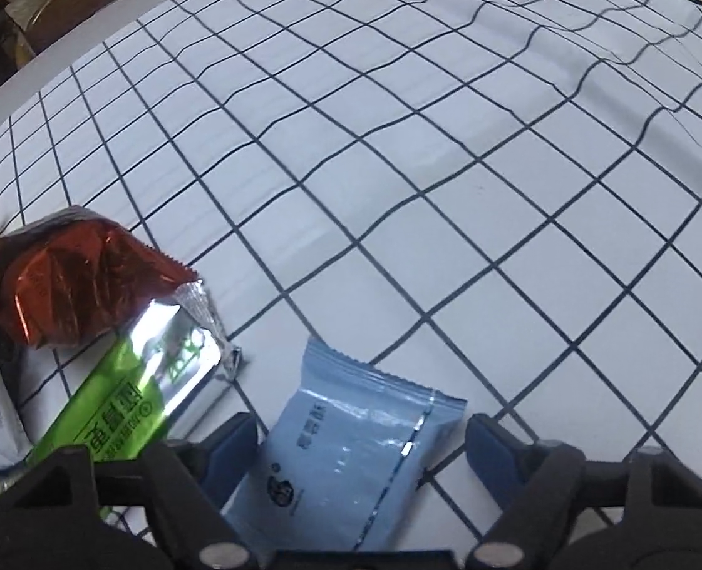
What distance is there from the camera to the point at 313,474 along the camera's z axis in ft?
0.49

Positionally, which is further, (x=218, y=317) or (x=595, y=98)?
(x=595, y=98)

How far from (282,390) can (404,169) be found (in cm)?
12.0

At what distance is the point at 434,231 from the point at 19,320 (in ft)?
0.58

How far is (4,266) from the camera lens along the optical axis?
152mm

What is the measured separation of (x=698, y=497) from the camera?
61 millimetres

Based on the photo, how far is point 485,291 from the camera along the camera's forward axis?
0.614 ft

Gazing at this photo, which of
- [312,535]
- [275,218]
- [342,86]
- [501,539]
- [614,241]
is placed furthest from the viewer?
[342,86]

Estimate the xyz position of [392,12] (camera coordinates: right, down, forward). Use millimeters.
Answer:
(28, -198, 295)

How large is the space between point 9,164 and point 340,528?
0.38m

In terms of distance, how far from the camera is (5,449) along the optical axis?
0.16m

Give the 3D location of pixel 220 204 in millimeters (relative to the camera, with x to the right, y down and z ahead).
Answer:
(-67, -42, 233)

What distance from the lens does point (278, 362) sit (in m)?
0.19

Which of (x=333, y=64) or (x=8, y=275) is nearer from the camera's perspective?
(x=8, y=275)

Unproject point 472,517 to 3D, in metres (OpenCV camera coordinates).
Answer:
(0.043, 0.082, 0.147)

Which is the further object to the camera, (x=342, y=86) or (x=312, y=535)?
(x=342, y=86)

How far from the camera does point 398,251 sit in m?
0.20

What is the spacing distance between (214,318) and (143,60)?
0.860ft

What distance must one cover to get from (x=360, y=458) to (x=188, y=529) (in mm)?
92

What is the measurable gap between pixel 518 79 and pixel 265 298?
192 mm

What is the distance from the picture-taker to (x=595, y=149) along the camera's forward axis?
8.45 inches

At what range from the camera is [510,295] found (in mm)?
185

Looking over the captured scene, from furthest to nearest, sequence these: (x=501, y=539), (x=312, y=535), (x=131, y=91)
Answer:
1. (x=131, y=91)
2. (x=312, y=535)
3. (x=501, y=539)
